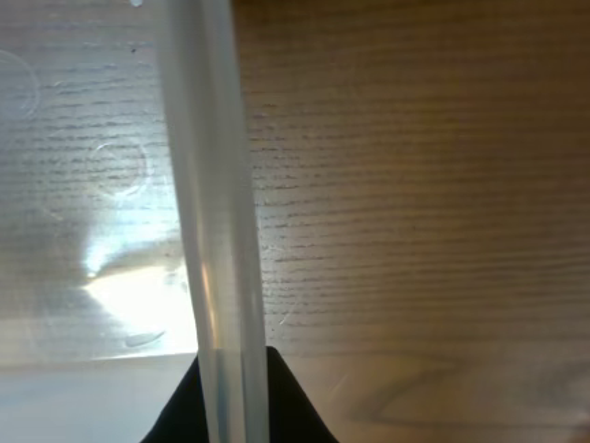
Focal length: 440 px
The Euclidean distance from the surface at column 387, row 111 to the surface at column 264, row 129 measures 4.1 centimetres.
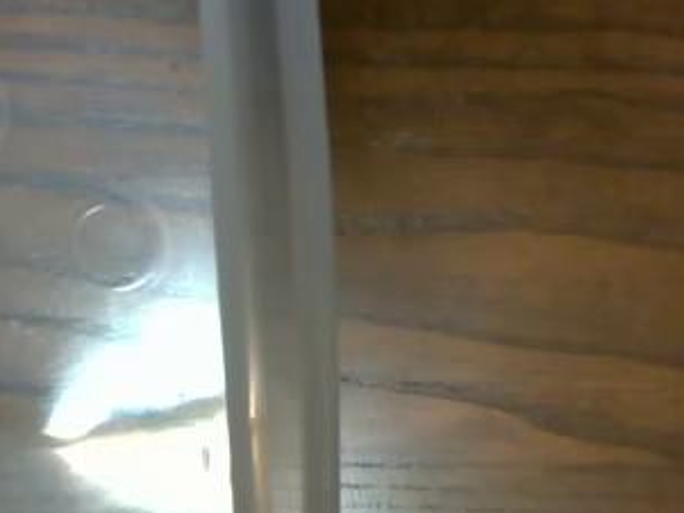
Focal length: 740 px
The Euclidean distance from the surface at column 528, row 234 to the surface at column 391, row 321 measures 3.2 centimetres.
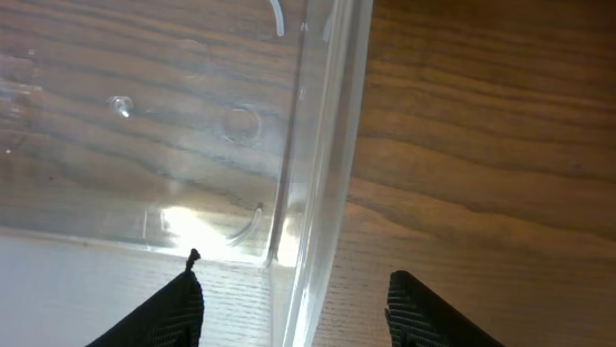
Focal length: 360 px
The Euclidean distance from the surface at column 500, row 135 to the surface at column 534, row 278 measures 9.2 centimetres.
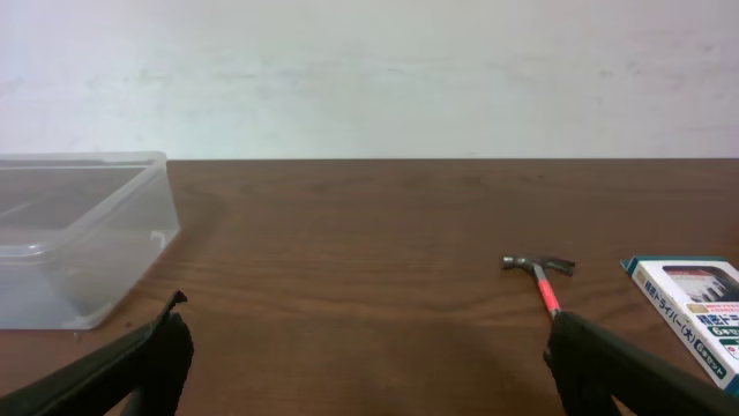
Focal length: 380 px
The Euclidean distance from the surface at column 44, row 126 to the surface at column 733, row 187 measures 106.0 centimetres.
